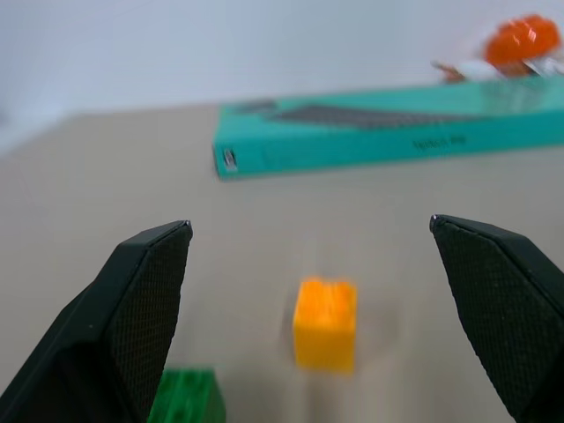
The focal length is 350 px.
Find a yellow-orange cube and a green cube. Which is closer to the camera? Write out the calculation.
Yellow-orange cube: pixel (325, 322), depth ~ 16.9 cm
Green cube: pixel (186, 407), depth ~ 13.5 cm
Compare the depths: 13.5 < 16.9
Closer to the camera: green cube
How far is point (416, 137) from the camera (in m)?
0.390
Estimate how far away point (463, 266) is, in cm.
8.7
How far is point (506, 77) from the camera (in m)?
0.595
